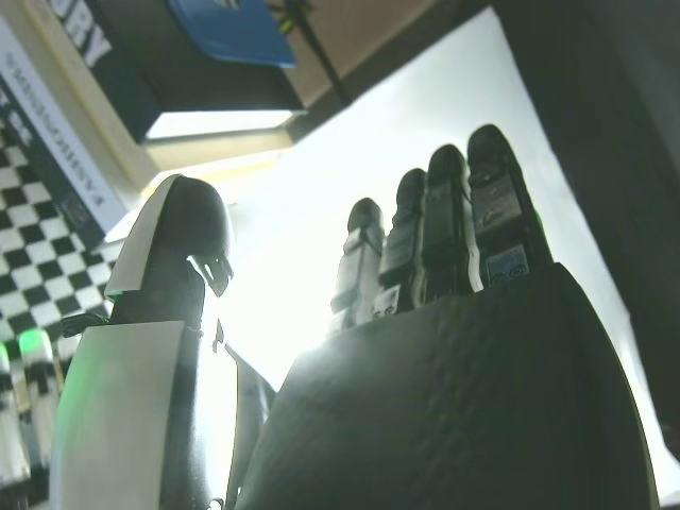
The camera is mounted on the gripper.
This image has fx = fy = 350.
- how far apart the surface at x=534, y=170 and the surface at x=68, y=129
Answer in centimeters. Format: JSON
- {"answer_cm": 47.5}
- what's the real distance the surface at x=63, y=197 to the surface at x=51, y=145
Answer in centimeters. Format: JSON
- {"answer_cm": 3.8}
- Figure out whether the surface at x=177, y=164 or the surface at x=534, y=170 is nearer the camera. Format: JSON
- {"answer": "surface at x=177, y=164"}
- Checking: how far is the surface at x=183, y=23 from my camera right now (centimeters)? Format: JSON
- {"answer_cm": 24.5}
- the depth at the surface at x=51, y=145 (centimeters)? Format: JSON
- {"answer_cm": 24.2}
- Say the depth of the surface at x=260, y=225. Answer in centimeters. Format: JSON
- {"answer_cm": 62.9}
- distance camera the surface at x=68, y=129
Answer in centimeters. Format: JSON
- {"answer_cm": 22.9}
